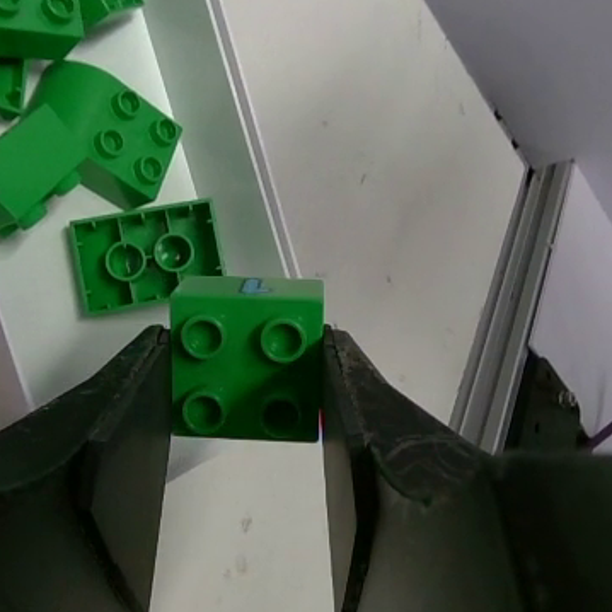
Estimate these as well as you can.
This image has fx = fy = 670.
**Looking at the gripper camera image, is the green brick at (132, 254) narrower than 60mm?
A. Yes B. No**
A

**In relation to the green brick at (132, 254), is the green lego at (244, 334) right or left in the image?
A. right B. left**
A

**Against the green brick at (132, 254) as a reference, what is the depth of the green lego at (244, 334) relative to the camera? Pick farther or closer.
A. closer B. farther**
A

